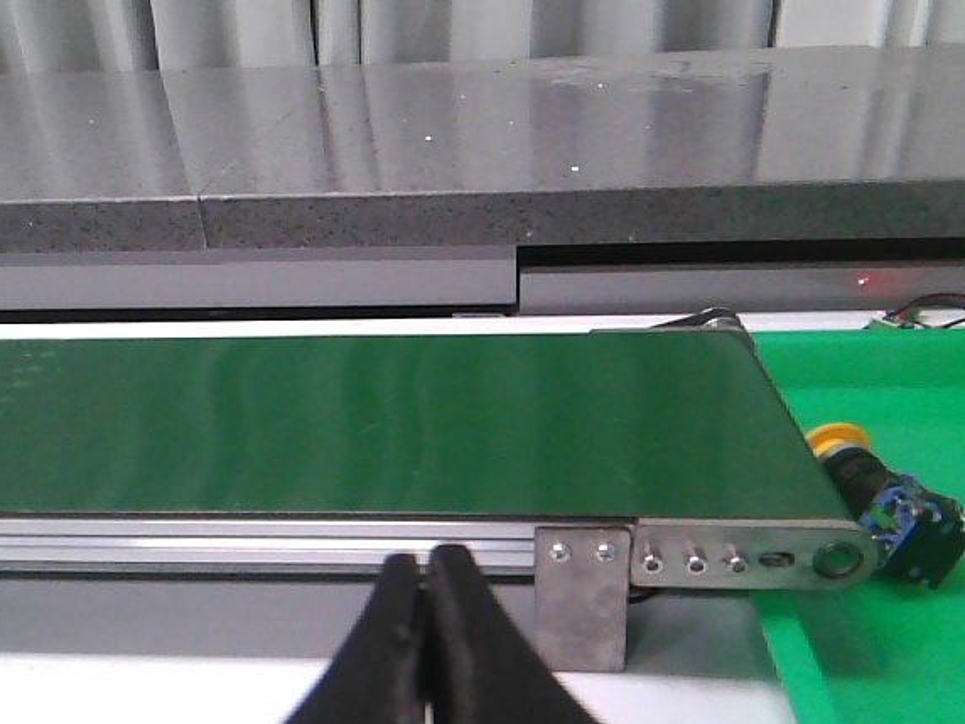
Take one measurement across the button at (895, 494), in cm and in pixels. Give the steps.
Actual span: about 7.9 cm
Edges: (859, 429), (942, 580)
Apparent span = sqrt((942 - 859)^2 + (580 - 429)^2) = 172 px
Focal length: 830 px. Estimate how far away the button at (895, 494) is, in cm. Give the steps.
Distance = focal length * actual span / apparent span = 830 * 7.9 / 172 = 38.1 cm
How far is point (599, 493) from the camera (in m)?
0.303
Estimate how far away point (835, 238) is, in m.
0.557
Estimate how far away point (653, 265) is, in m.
0.598
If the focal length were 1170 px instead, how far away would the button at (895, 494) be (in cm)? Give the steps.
Distance = focal length * actual span / apparent span = 1170 * 7.9 / 172 = 53.7 cm
